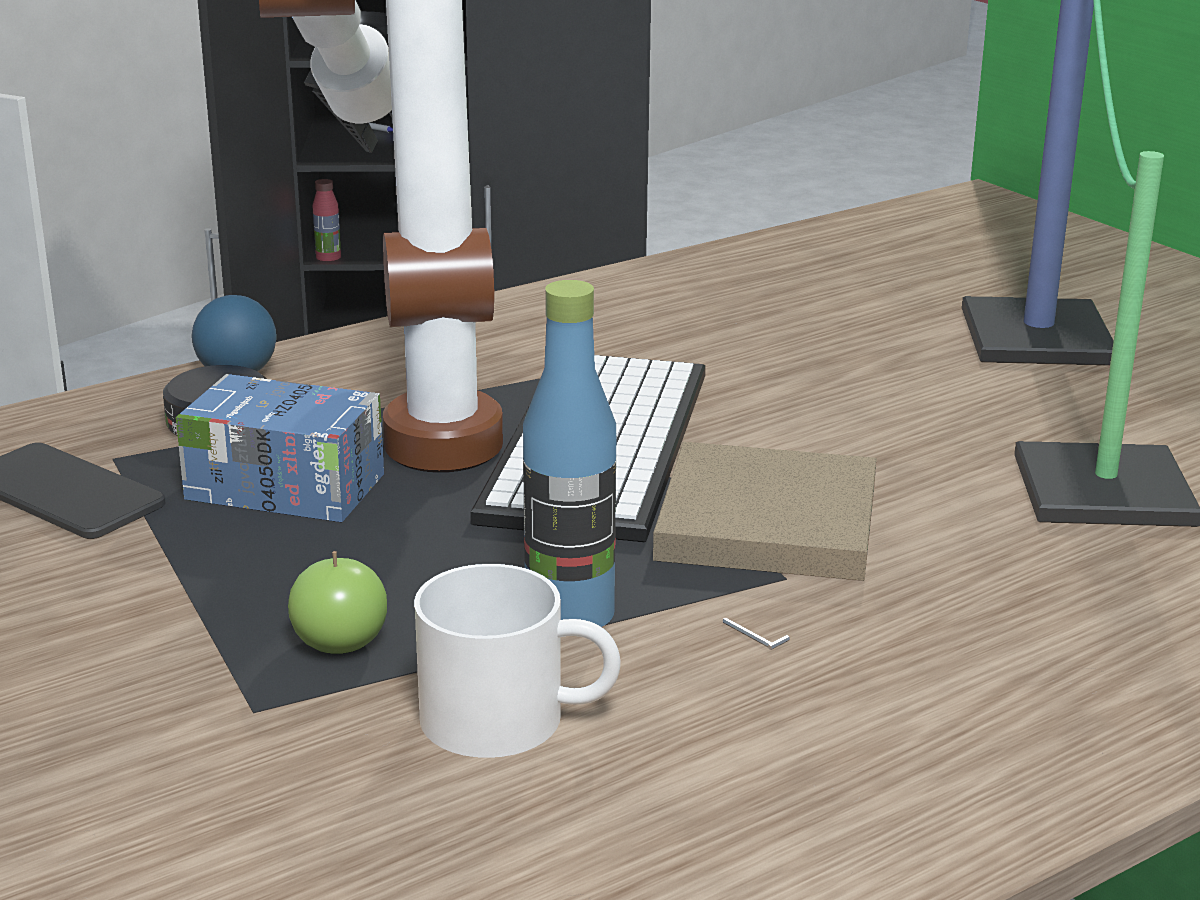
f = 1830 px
(1) From this vantage point, how far off is the hex key at [755, 636], in m? Tell me briefly.
Solution: The depth is 1.20 m.
(2) I need to know if the ball at [234, 333] is closer than 2.3 m to the camera. Return a boolean.
Solution: True
(3) Is point [1104, 241] nearer to the point the photo was taken from than the box at [767, 511]? Return a boolean.
Solution: False
(4) Checking: how far is the hex key at [755, 636] from the ball at [234, 333], in m? Tell me briefly.
Solution: Straight line: 0.57 m.
(5) Say which is more distant from the camera: the bottle at [571, 463] or point [683, 428]. Tell me briefly.
Solution: Looks like point [683, 428].
(6) In this image, is point [501, 421] over 0.81 m away from the camera? Return a boolean.
Solution: True
(7) camera to point [1048, 359] distance pls
Use m. Tell me briefly.
Solution: That's 1.61 m.
(8) What's the distance to point [137, 292] from the camera position, in m? Tell me briefly.
Solution: It's roughly 3.91 m from the lens.
